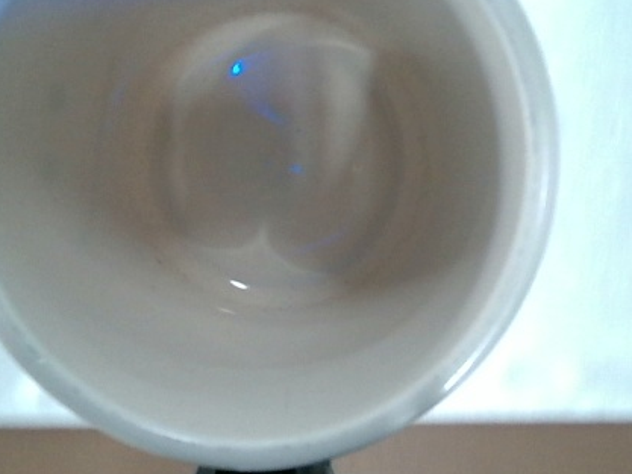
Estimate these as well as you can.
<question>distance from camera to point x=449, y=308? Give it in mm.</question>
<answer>138</answer>
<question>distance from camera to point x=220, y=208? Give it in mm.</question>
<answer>172</answer>
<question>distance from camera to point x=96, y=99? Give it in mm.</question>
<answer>135</answer>
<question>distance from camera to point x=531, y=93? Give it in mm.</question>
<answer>171</answer>
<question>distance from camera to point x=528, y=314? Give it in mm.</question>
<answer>297</answer>
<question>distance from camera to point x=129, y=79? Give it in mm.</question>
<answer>145</answer>
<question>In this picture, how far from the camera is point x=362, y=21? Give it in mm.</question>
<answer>150</answer>
